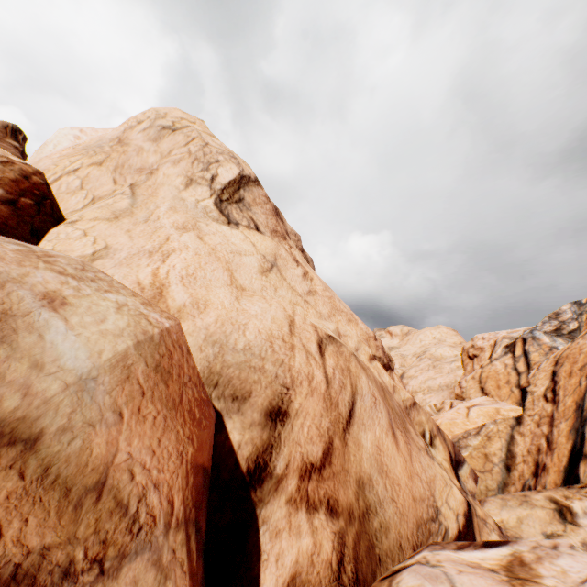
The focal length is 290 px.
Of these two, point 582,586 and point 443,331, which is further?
point 443,331

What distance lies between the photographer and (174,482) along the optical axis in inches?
103

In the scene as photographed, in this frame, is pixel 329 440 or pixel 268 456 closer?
pixel 268 456

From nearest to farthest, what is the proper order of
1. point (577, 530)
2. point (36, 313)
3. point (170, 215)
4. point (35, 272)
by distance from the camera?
point (36, 313)
point (35, 272)
point (170, 215)
point (577, 530)

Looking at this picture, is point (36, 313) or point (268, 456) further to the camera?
point (268, 456)

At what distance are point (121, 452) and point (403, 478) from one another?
5.09 metres

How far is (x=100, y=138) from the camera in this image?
12.0 meters

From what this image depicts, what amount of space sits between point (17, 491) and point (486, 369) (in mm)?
33692

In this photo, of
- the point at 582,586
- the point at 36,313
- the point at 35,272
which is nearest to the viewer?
the point at 36,313

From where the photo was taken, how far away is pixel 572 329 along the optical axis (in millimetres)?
23594

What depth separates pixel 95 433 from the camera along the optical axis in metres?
2.36

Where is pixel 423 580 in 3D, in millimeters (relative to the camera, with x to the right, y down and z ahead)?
(1570, 3468, 3551)

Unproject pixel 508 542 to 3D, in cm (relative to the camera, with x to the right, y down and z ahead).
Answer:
(338, 391, 461)

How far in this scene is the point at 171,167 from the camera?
29.0 feet

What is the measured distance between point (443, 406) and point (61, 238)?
109 feet

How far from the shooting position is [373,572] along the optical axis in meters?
4.30

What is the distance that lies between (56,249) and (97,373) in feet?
16.0

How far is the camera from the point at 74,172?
30.1 ft

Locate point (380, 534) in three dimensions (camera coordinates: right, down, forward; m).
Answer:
(1.40, 3.90, 4.75)

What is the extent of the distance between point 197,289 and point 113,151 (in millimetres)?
7355

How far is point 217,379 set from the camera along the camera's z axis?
448 cm

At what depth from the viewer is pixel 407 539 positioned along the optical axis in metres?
4.98

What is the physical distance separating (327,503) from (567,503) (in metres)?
10.5
